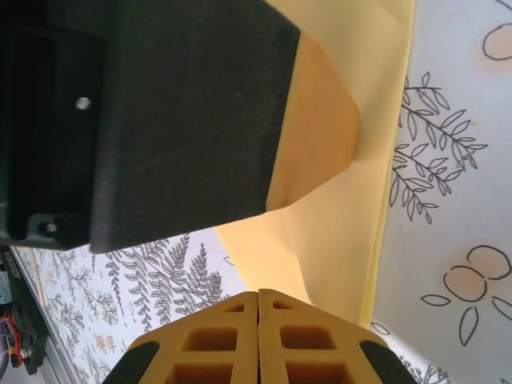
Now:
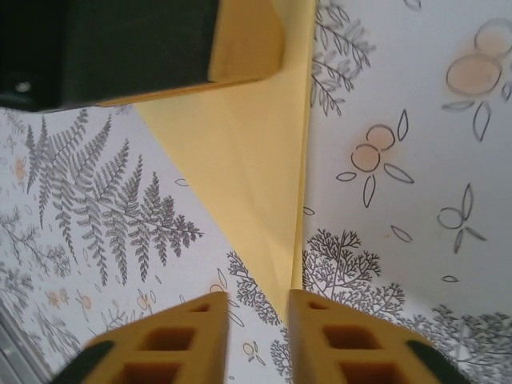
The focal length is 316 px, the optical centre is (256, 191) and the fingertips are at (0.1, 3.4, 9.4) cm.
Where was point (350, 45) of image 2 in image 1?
[448, 138]
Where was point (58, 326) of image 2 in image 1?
[104, 370]
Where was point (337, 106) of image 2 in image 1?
[426, 212]
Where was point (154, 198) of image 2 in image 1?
[201, 270]
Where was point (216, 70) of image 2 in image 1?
[275, 198]
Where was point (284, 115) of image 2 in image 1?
[356, 211]
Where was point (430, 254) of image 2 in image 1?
out of view
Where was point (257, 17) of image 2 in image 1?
[332, 116]
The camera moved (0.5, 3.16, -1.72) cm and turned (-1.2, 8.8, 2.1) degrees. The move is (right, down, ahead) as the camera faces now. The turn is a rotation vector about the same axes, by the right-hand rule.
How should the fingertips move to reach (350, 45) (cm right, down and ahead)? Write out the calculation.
In image 1: (448, 138)
Lens distortion: small
Without the rotation = (448, 138) rotated by (1.2, -8.8, -2.1) degrees = (385, 130)
Disparity in y = 130 - 45 = 85 px
Pixels from centre = 130 - 191 = -61 px
Depth = (focal length * move down - pixels from centre * move ahead) / disparity = (316 * 3.16 - (-61) * (-1.72)) / 85 = (998.56 - 104.92) / 85 = 893.64 / 85 = 10.5 cm
Right of the camera = (x - centre x) * depth / focal length = (350 - 256) * 10.5 / 316 = 3.1 cm
Down from the camera = (y - centre y) * depth / focal length = (45 - 191) * 10.5 / 316 = -4.9 cm
From the fingertips = (right, down, depth) - fingertips = (3.1, -4.9, 10.5) - (0.1, 3.4, 9.4) = (3.0, -8.3, 1.1) cm
Between the fingers? no
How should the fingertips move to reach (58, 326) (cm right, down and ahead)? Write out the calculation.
In image 1: (104, 370)
Lens distortion: small
Without the rotation = (104, 370) rotated by (1.2, -8.8, -2.1) degrees = (49, 384)
Disparity in y = 384 - 326 = 58 px
Pixels from centre = 384 - 191 = 193 px
Depth = (focal length * move down - pixels from centre * move ahead) / disparity = (316 * 3.16 - 193 * (-1.72)) / 58 = (998.56 - (-331.96)) / 58 = 1330.52 / 58 = 22.9 cm
Right of the camera ~ -14.5 cm
Down from the camera ~ 9.9 cm
From the fingertips = (right, down, depth) - fingertips = (-14.5, 9.9, 22.9) - (0.1, 3.4, 9.4) = (-14.6, 6.5, 13.5) cm
Between the fingers? no
